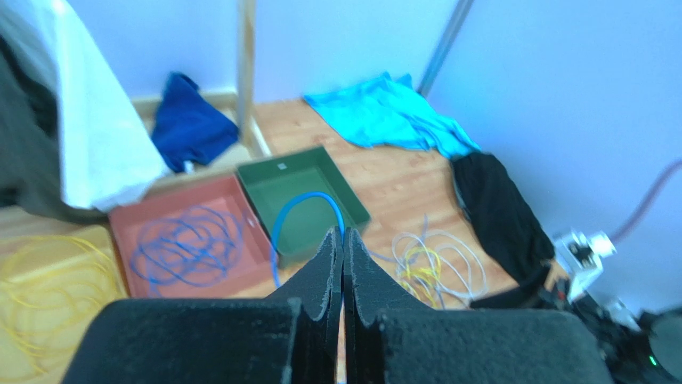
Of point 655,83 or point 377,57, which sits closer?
point 655,83

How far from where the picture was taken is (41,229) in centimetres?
52.6

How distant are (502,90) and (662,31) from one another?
312 mm

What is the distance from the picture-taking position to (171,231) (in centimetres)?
58.6

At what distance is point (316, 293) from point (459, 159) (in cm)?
80.1

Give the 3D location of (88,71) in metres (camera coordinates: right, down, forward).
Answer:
(-0.248, -0.120, 0.330)

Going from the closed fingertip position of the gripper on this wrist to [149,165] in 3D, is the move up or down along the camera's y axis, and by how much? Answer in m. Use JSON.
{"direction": "up", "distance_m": 0.058}

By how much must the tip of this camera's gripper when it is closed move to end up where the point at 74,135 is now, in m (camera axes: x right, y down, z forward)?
(-0.272, -0.079, 0.194)

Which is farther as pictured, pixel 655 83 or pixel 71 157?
pixel 655 83

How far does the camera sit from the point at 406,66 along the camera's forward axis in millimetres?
973

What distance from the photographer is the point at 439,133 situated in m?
0.877

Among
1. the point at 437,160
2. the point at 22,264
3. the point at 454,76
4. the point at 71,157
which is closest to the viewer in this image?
the point at 71,157

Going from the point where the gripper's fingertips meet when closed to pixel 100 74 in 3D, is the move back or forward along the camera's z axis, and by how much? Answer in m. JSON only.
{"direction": "forward", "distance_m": 0.196}

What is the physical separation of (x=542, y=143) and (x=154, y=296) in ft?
2.722

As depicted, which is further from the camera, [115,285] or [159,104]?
[159,104]

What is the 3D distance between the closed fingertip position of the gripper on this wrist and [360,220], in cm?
51.4

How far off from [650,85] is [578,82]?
11.9 cm

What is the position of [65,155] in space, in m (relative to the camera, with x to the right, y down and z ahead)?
(-0.284, -0.040, 0.346)

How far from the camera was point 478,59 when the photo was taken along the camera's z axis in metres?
0.884

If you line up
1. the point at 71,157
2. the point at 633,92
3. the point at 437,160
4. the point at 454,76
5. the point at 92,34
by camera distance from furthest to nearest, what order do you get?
the point at 454,76
the point at 437,160
the point at 633,92
the point at 92,34
the point at 71,157

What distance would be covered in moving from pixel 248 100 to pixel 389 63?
1.475 feet

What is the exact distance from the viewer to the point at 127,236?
0.560 meters

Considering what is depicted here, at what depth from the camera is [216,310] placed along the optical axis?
0.107 feet

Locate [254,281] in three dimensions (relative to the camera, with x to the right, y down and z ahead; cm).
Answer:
(-14.6, 13.8, 55.1)

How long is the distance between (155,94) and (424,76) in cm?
72.5

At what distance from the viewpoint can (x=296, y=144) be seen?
78.3cm

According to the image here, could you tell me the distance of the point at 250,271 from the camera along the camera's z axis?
0.516m
